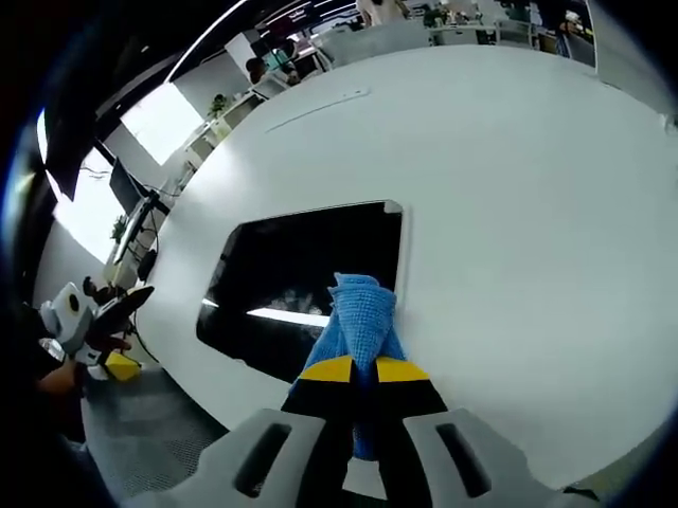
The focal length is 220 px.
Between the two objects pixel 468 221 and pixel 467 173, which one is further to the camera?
pixel 467 173

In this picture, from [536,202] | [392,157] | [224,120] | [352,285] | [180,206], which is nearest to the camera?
[352,285]

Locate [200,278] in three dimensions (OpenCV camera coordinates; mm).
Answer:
(-213, 31, 263)

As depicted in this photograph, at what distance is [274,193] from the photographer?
28.3 centimetres

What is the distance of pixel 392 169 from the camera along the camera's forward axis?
215mm

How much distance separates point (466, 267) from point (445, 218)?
45 mm

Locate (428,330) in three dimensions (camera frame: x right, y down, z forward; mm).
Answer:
(48, 46, 127)

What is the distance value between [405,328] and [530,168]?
0.19 meters

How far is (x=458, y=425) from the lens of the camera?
0.05 m

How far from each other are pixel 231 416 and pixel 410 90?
54.4 centimetres

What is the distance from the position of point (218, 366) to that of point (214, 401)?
4.0cm

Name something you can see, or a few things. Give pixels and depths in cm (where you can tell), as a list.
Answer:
- folded blue cleaning cloth (360, 313): 10.3 cm
- dark rectangular mirror (302, 271)
- white round table (509, 201): 14.5 cm

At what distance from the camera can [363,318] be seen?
0.334 feet

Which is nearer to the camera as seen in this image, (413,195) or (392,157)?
(413,195)

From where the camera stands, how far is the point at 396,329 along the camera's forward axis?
0.14m

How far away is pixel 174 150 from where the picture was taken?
3.11 m

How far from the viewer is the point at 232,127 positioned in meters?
2.90

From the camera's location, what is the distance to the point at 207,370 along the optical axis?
17.9 cm
